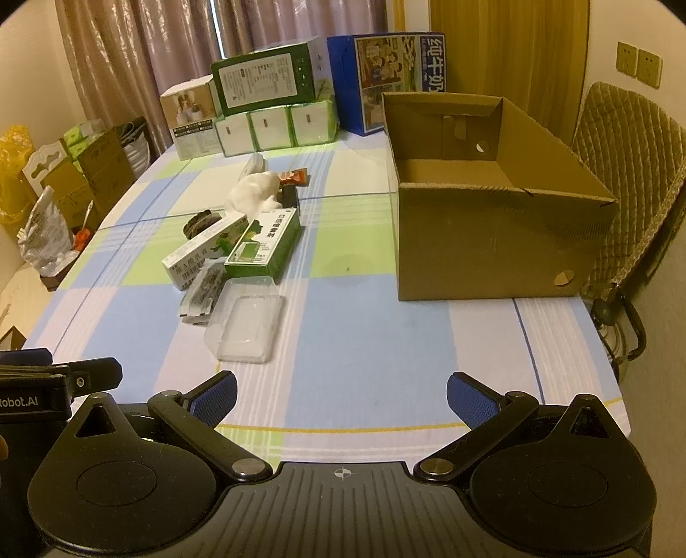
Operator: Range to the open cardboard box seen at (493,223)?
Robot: 0.24 m.
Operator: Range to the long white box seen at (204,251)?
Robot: 0.38 m.
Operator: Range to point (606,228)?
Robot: 0.22 m.
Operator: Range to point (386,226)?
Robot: 0.41 m.
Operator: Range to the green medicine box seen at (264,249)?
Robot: 0.36 m.
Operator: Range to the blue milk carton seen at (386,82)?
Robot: 0.57 m.
